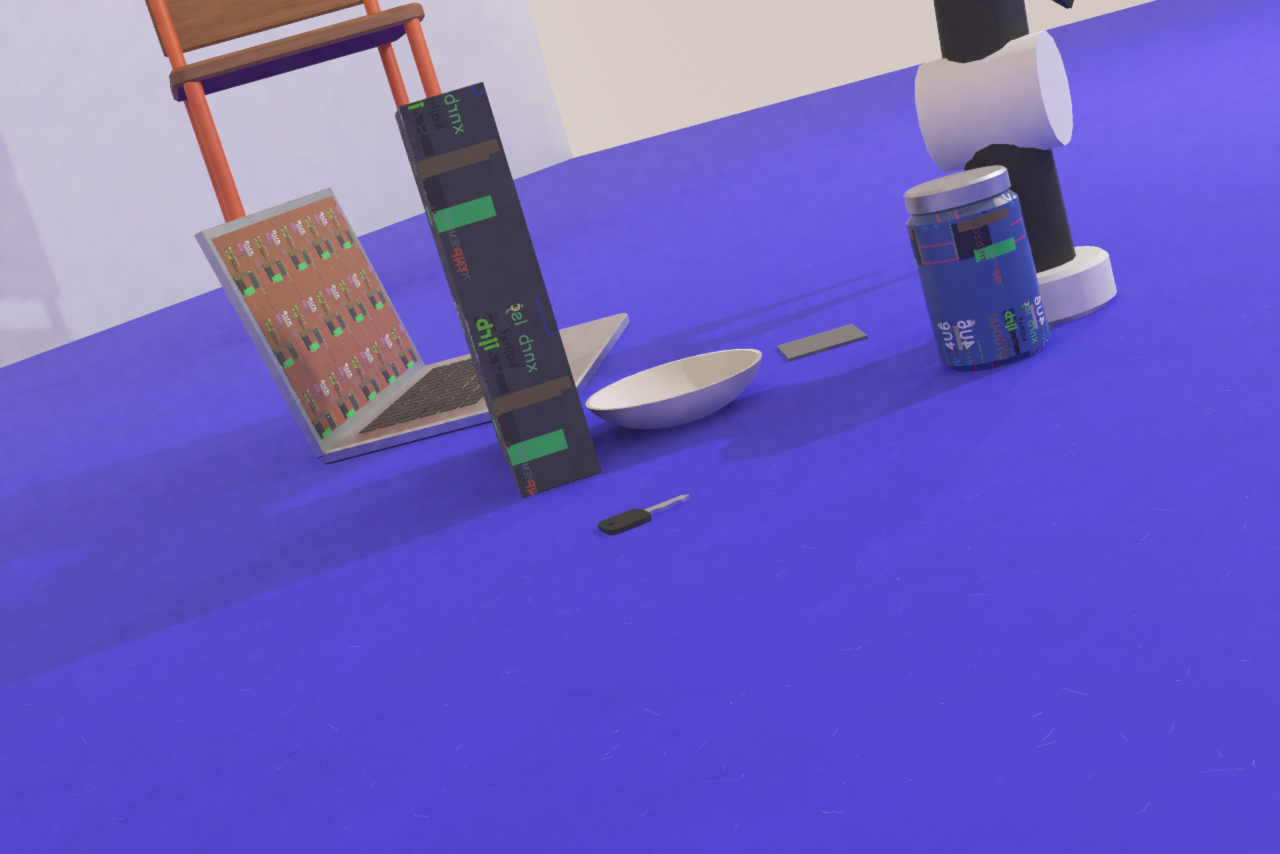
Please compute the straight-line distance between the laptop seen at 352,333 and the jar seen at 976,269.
About 72.6 cm, straight-line.
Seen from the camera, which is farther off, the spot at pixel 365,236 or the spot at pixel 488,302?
The more distant is the spot at pixel 365,236.
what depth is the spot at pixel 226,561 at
Roughly 110.4 cm from the viewpoint.
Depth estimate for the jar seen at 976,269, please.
The jar seen at 976,269 sits about 98.8 cm away.
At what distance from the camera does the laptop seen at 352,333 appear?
152.3 cm.
